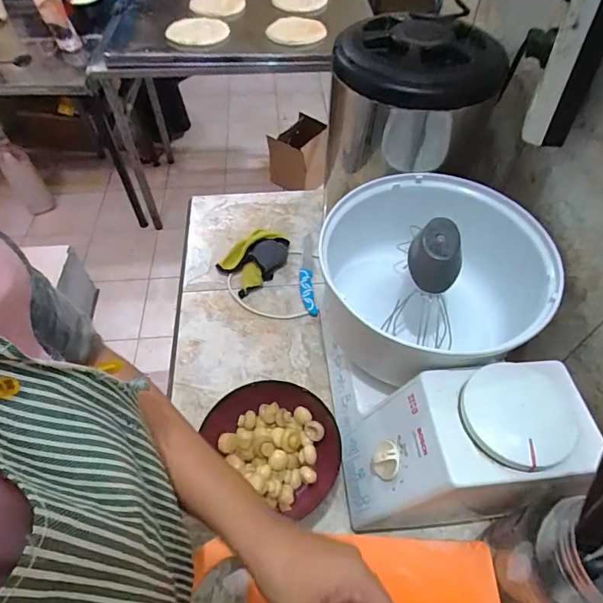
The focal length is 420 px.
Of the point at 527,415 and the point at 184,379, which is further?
the point at 184,379

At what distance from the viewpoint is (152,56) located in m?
1.32

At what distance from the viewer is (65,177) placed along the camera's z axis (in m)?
2.22

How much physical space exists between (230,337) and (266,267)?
0.14 meters

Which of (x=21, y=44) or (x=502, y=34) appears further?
(x=21, y=44)

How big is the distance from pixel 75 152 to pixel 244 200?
1.91 metres

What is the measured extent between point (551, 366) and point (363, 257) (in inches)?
11.73

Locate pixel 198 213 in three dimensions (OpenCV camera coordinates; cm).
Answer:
(-20.6, -17.7, 85.3)

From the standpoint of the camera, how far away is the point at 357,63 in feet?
1.70

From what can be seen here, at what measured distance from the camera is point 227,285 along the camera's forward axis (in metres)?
0.72

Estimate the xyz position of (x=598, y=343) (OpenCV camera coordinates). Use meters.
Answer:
(0.316, 0.045, 0.452)

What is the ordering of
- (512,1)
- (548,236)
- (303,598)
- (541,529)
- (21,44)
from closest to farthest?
(303,598), (541,529), (548,236), (512,1), (21,44)

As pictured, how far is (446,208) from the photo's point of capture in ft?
1.84

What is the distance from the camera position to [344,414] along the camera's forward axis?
1.767ft

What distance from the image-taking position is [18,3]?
1.57m

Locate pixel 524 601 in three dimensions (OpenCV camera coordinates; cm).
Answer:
(20.3, 27.3, 38.5)

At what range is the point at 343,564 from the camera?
0.34m

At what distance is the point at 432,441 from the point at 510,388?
0.290ft

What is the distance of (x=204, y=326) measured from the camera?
682 mm

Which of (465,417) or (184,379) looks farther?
(184,379)

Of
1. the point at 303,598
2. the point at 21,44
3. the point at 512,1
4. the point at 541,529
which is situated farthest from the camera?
the point at 21,44

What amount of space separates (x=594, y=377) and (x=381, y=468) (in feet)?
0.82

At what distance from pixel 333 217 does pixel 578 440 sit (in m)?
0.34
